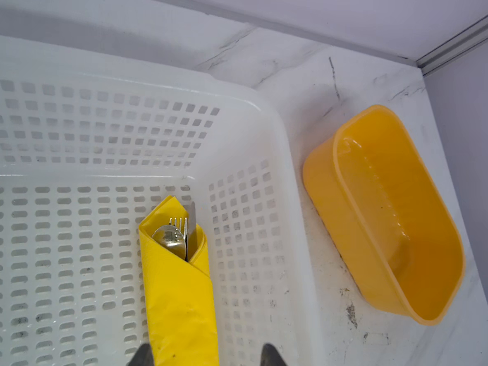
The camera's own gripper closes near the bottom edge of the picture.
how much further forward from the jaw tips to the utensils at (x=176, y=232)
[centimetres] 15.9 cm ahead.
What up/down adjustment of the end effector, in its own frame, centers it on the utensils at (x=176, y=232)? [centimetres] Go 5.2 cm down.
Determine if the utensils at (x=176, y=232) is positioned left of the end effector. yes
